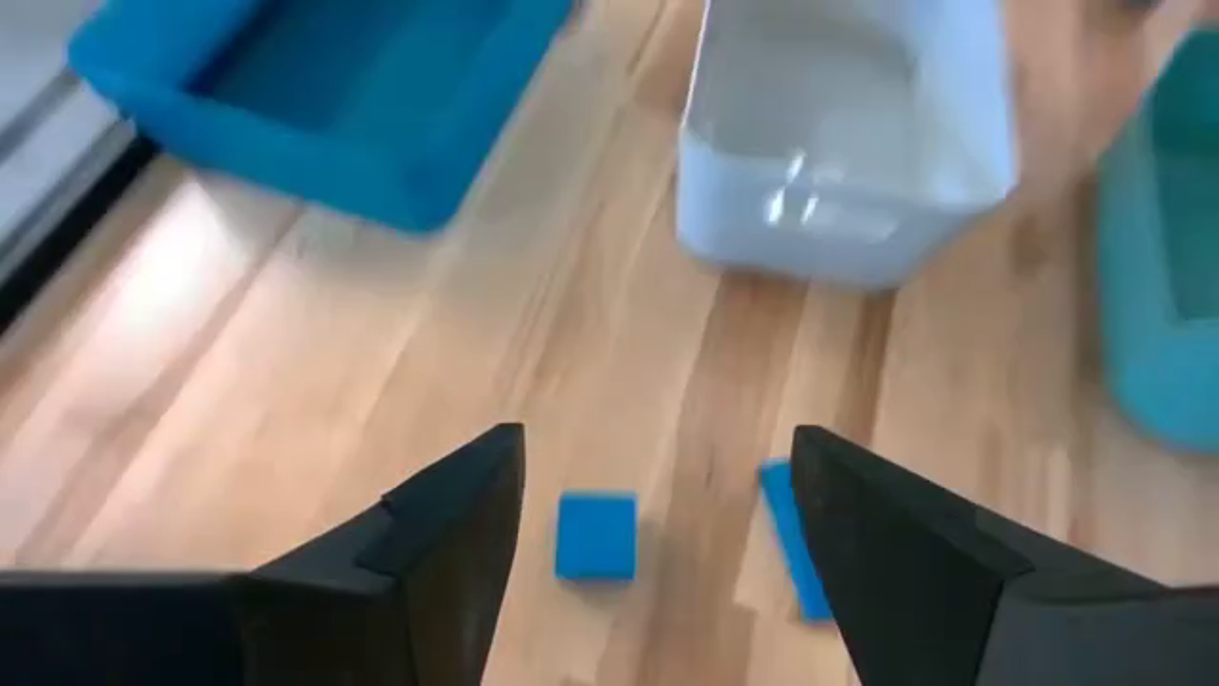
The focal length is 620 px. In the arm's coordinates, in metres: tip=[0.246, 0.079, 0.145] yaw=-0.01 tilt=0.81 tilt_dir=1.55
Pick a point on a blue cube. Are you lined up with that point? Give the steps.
Blue cube: at (595, 538)
Going straight down, the gripper lands at: (639, 562)
Error right in the image ≈ -0.017 m
Error up in the image ≈ 0.010 m
Image right, in the arm's axes = (cos(yaw), sin(yaw)) = (cos(-0.01), sin(-0.01)) = (1.000, -0.010)
Image up, in the arm's axes = (-sin(yaw), cos(yaw)) = (0.010, 1.000)
Move = error right · image right + error up · image up = -0.017 · (1.000, -0.010) + 0.010 · (0.010, 1.000) = (-0.017, 0.010) m
Target = tip + move = (0.246, 0.079) + (-0.017, 0.010) = (0.229, 0.089) m
Length of the move = √((-0.017)² + 0.010²) = 0.01972 m
Lined up (within 0.02 m)? 0.01972 < 0.02, so yes
